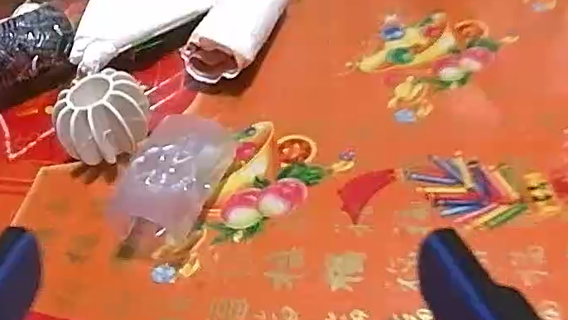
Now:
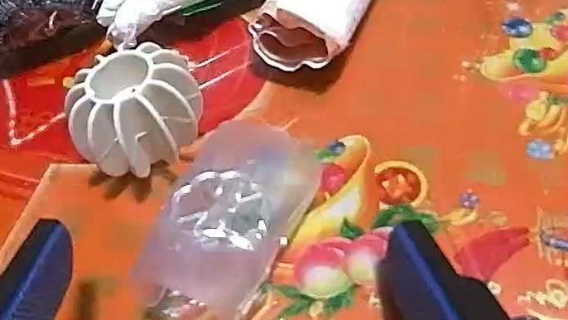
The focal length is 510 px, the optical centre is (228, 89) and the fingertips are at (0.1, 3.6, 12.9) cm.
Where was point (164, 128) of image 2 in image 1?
[125, 126]
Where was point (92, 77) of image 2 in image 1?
[70, 94]
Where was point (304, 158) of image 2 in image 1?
[224, 140]
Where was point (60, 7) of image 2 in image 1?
[40, 52]
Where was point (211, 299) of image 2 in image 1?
[163, 237]
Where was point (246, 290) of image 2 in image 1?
[187, 228]
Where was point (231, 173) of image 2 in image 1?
[170, 146]
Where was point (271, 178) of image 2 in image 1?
[198, 148]
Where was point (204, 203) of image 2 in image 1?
[152, 167]
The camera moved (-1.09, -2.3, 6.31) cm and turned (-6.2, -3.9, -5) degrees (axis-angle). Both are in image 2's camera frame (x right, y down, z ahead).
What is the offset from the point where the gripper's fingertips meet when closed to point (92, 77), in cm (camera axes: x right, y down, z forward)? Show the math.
Match in image 1: (70, 94)
Lens distortion: small
With the camera's turn undone = (70, 94) rotated by (6.2, 3.9, 5) degrees = (109, 27)
Shift in y = 27 − 77 = -50 px
Pixels from centre = 27 − 89 = -62 px
Depth = (focal length × move down − pixels from centre × move ahead) ÷ shift = (510 × (-2.3) − (-62) × 6.31) ÷ (-50) = (-1173 − (-391.22)) ÷ (-50) = -781.78 ÷ (-50) = 15.6 cm
Right of the camera = (x − centre x) × depth ÷ focal length = (92 − 228) × 15.6 ÷ 510 = -4.2 cm
Down from the camera = (y − centre y) × depth ÷ focal length = (77 − 89) × 15.6 ÷ 510 = -0.4 cm
Offset = (right, down, depth) − fingertips = (-4.2, -0.4, 15.6) − (0.1, 3.6, 12.9) = (-4.3, -4.0, 2.7) cm
Would closing now pinch that exact spot? no
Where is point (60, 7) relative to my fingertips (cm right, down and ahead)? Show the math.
Match in image 1: (40, 52)
Lens distortion: small
With the camera's turn undone = (40, 52) rotated by (6.2, 3.9, 5) degrees = (82, -17)
Shift in y = -17 − 7 = -24 px
Pixels from centre = -17 − 89 = -106 px
Depth = (focal length × move down − pixels from centre × move ahead) ÷ shift = (510 × (-2.3) − (-106) × 6.31) ÷ (-24) = (-1173 − (-668.86)) ÷ (-24) = -504.14 ÷ (-24) = 21.0 cm
Right of the camera ≈ -7.2 cm
Down from the camera ≈ -3.6 cm
Offset = (right, down, depth) − fingertips = (-7.2, -3.6, 21.0) − (0.1, 3.6, 12.9) = (-7.3, -7.2, 8.1) cm
Would closing now pinch that exact spot? no
